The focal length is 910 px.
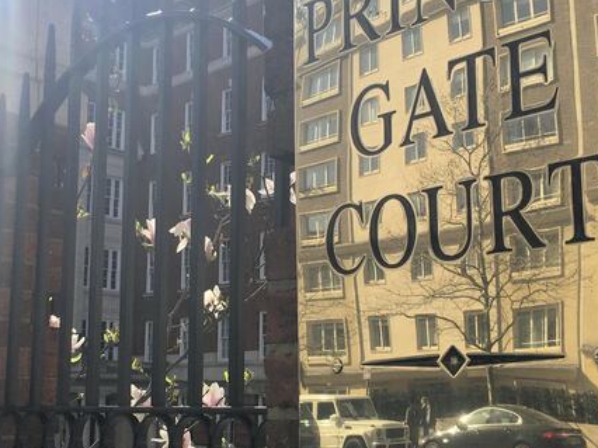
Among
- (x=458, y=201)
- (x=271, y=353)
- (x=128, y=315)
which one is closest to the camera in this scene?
(x=458, y=201)

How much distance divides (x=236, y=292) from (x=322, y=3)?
617 mm

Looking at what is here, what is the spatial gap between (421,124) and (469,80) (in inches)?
4.1

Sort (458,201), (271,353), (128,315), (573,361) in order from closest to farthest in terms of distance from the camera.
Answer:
(573,361) < (458,201) < (271,353) < (128,315)

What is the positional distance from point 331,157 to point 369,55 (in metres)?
0.18

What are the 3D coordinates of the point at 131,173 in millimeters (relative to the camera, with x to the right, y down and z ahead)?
(-400, -120, 2158)

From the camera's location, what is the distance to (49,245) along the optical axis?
2963 mm

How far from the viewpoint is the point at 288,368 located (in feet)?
5.59

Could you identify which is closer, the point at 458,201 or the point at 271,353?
the point at 458,201

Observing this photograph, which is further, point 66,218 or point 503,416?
point 66,218

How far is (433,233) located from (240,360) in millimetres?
634

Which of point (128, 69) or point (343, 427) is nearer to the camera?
point (343, 427)

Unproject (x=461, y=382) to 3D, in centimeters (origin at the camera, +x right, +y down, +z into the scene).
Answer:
(23, 22, 126)

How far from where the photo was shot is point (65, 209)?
94.6 inches

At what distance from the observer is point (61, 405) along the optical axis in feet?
7.48

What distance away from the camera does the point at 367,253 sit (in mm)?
1447

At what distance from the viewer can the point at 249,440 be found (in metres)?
1.79

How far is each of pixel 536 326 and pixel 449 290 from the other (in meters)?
0.16

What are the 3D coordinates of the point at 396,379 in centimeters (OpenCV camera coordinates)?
(14, 23, 134)

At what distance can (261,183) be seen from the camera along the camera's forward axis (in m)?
4.89

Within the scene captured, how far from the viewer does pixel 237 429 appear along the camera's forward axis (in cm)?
200

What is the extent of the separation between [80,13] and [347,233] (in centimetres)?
166

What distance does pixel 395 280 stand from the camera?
1.39m
